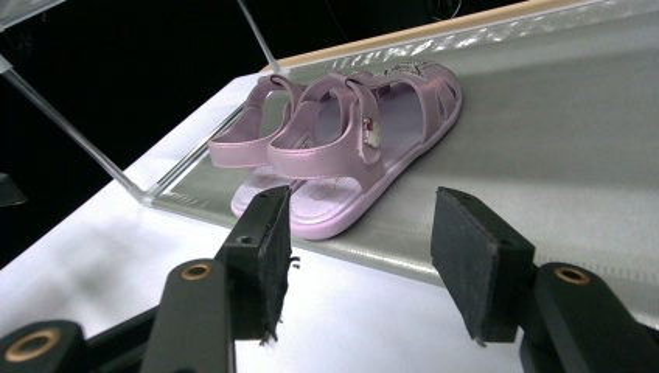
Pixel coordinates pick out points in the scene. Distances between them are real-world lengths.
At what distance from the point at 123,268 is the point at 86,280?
0.048 metres

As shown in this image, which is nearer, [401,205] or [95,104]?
[401,205]

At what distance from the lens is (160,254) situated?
29.2cm

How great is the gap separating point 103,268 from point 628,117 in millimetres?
417

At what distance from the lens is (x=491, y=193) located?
0.182 metres

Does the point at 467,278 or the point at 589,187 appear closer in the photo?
the point at 467,278

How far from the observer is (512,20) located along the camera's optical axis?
29.9cm

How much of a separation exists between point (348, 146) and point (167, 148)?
410 mm

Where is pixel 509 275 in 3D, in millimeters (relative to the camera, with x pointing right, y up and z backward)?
(37, -18, -69)

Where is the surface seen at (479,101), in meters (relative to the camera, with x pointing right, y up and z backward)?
(0.109, 0.062, -0.243)

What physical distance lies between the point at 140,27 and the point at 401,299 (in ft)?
3.614

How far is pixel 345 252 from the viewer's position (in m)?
0.193

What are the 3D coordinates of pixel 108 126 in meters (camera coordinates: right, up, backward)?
(-0.610, 0.169, -0.928)

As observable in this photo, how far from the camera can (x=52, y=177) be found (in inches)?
33.23

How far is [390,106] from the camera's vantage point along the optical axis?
0.283m

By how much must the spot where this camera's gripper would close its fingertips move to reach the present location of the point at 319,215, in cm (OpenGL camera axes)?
(-1.4, -0.8, -8.6)

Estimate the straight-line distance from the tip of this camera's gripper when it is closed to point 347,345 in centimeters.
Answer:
8.1

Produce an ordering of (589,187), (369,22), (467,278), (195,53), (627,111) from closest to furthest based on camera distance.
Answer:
(467,278), (589,187), (627,111), (195,53), (369,22)

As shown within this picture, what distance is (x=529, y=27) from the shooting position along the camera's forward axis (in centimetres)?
28.4

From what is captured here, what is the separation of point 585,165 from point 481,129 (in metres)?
0.066

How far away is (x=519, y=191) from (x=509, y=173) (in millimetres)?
16

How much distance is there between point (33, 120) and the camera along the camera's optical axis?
31.75 inches

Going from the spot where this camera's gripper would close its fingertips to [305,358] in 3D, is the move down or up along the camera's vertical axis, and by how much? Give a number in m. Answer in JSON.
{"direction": "down", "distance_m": 0.075}

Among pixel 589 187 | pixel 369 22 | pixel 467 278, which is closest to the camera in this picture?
pixel 467 278

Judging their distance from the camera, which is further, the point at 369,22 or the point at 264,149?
the point at 369,22

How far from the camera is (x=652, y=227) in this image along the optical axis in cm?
13.5

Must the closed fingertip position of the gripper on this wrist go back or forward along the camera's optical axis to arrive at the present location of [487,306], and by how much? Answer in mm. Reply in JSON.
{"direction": "back", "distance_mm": 40}
